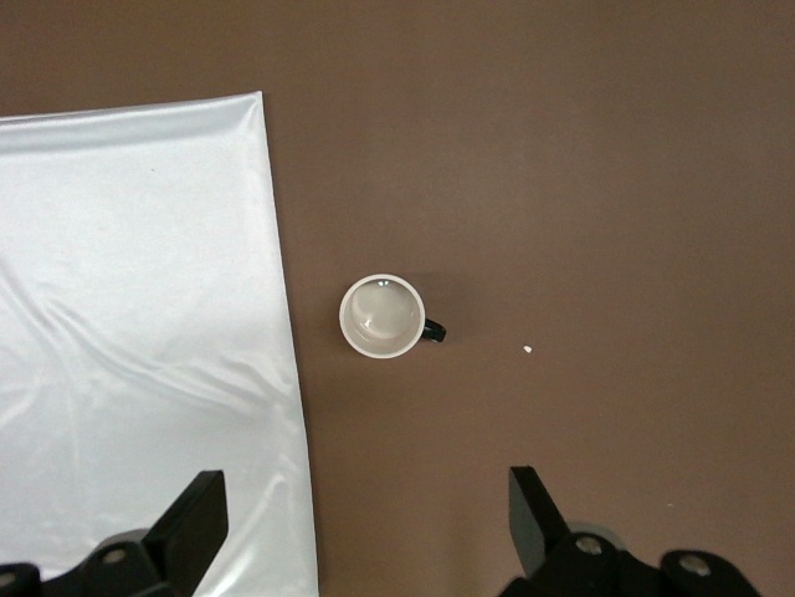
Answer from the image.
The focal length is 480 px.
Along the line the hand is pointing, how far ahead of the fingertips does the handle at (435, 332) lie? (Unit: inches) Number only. 17.3
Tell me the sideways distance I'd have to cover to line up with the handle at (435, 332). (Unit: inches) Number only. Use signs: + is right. 2.3
